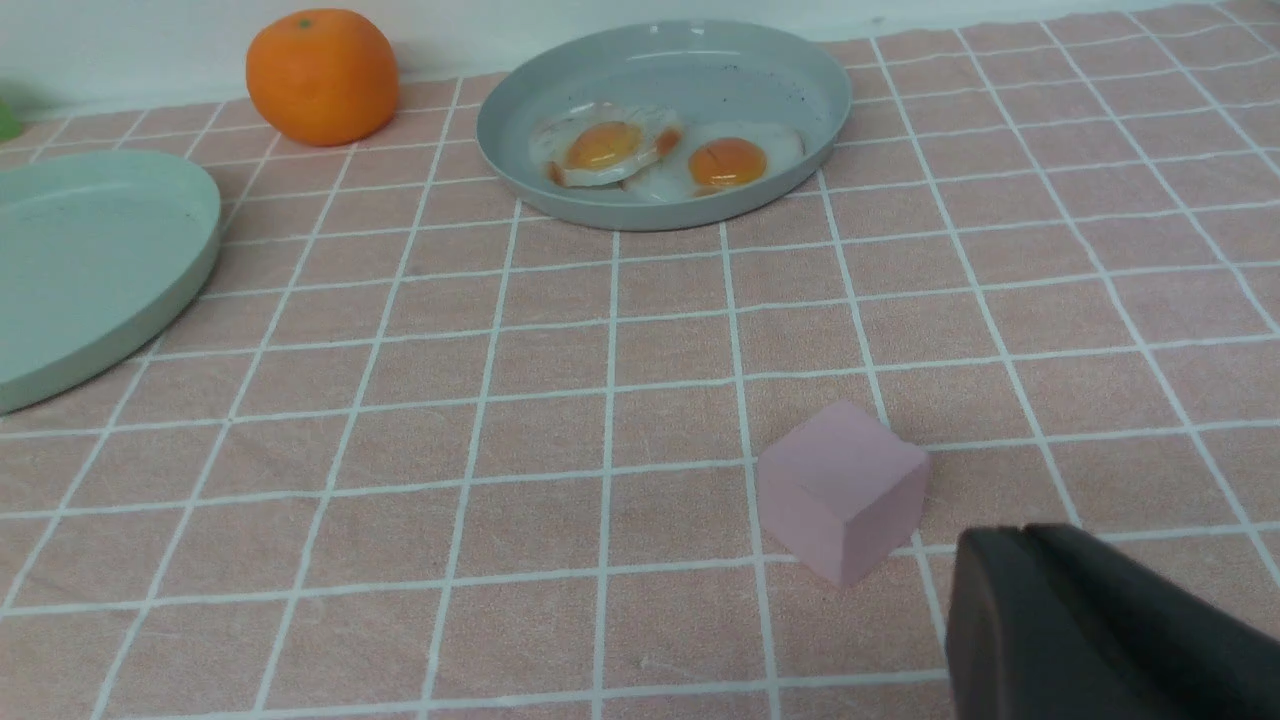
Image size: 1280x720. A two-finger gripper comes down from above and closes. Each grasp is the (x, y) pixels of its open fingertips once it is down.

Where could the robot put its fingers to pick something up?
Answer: [[679, 262], [692, 193]]

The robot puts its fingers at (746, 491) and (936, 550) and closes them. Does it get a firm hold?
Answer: Yes

